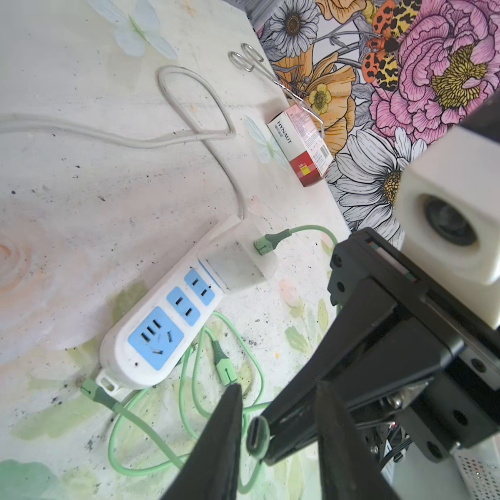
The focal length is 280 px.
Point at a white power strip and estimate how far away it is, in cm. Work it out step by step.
Location: (145, 344)
Opposite edges: (153, 286), (198, 331)
Size in pixels = √((198 − 153)² + (331 − 286)²) = 64 px
Real size ≈ 5.3 cm
Depth = focal length × real size ÷ size in pixels = 280 × 5.3 ÷ 64 = 23.2 cm
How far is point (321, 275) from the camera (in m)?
0.500
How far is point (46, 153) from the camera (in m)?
0.231
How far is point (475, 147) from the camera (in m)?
0.079
